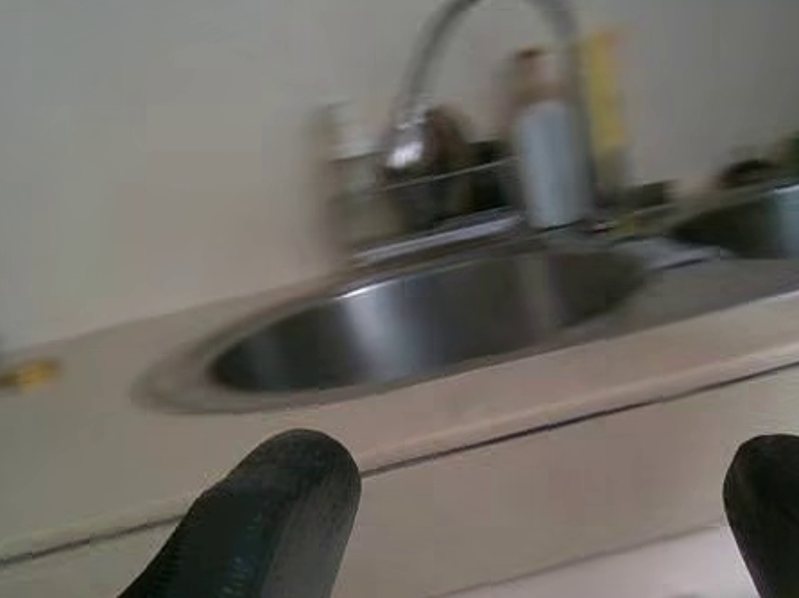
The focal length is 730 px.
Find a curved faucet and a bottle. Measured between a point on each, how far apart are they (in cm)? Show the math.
Curved faucet: at (402, 154), depth ≈ 57.9 cm
Bottle: at (549, 145), depth ≈ 77.4 cm
Gap in the image plane ≈ 14.9 cm
Depth gap = 77.4 - 57.9 = 19.5 cm
Total distance = √(gap in the image plane² + depth gap²) = √(14.9² + 19.5²) = 24.5 cm
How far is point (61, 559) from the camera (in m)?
0.303
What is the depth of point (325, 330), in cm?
72.7
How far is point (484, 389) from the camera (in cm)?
35.8
